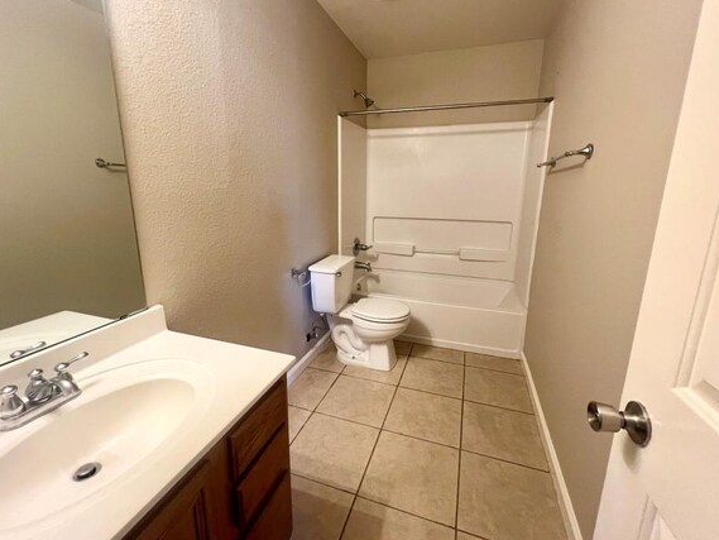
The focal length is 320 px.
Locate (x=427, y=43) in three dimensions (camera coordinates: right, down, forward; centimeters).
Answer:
(53, -175, 242)

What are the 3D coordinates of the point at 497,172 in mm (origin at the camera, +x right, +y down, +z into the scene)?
(1154, -822, 2671)

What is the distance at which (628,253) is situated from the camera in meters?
0.91

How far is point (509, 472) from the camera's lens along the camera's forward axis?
149cm

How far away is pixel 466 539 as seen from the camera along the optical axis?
4.01 ft

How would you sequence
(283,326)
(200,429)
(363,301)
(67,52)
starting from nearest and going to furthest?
(200,429), (67,52), (283,326), (363,301)

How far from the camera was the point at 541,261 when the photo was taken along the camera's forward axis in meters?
1.98

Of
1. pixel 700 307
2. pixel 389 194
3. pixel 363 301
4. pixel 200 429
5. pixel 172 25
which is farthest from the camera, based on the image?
pixel 389 194

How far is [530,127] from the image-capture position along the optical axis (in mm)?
2510

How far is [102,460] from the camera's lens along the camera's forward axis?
790 millimetres

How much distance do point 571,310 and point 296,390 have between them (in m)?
1.56

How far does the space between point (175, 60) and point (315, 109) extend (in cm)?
102

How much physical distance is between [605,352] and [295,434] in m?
1.41

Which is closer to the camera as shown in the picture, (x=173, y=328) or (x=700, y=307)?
(x=700, y=307)

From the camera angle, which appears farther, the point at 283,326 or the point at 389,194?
the point at 389,194

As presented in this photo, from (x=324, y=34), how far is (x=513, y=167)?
5.74 feet

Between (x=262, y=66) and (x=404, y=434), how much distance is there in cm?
196

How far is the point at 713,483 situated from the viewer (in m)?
0.36

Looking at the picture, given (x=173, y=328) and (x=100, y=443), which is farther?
(x=173, y=328)

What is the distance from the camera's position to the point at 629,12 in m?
0.97

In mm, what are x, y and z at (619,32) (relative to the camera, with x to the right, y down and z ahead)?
(864, -790, 1039)

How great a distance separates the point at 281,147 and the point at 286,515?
5.21ft

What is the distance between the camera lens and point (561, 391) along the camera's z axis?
1446mm
